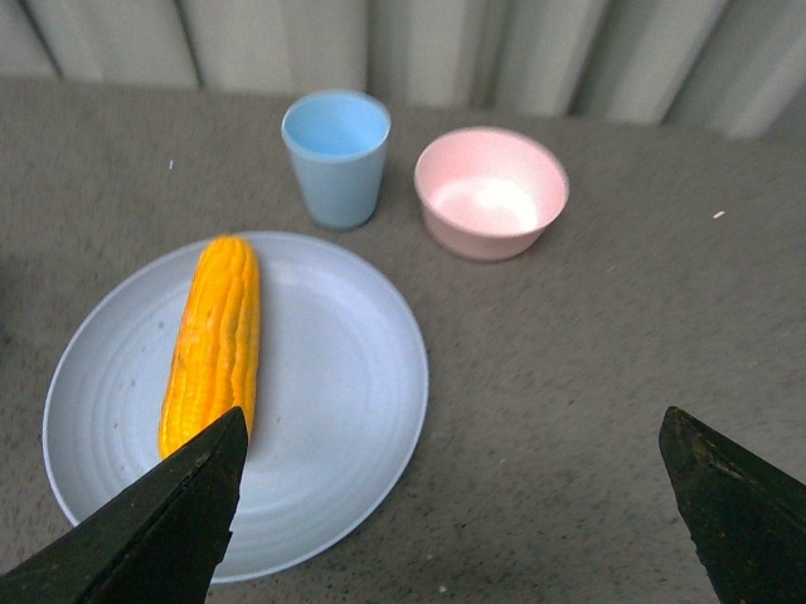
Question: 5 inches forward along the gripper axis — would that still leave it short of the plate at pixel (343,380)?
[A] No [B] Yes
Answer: [B]

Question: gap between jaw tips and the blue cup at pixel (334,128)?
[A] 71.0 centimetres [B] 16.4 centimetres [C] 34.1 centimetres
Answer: [C]

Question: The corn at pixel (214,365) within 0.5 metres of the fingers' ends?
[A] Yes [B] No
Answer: [A]

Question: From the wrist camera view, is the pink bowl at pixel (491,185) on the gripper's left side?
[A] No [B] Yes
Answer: [A]

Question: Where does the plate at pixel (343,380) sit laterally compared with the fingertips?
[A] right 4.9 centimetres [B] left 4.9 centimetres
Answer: [B]

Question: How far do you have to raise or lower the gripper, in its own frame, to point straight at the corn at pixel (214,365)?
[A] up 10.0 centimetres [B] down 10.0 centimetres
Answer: [B]

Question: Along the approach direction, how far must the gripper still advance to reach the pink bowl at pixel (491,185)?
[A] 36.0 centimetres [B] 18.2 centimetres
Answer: [A]

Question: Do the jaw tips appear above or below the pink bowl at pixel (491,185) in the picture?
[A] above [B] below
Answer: [B]

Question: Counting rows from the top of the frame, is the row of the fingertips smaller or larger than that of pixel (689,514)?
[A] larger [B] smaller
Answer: [B]

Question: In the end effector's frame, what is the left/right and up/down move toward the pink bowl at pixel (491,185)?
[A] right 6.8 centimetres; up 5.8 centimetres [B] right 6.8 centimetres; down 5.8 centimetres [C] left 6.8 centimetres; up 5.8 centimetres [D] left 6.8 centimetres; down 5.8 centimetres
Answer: [B]

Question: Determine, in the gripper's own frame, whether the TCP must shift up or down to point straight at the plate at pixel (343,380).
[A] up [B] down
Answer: [B]

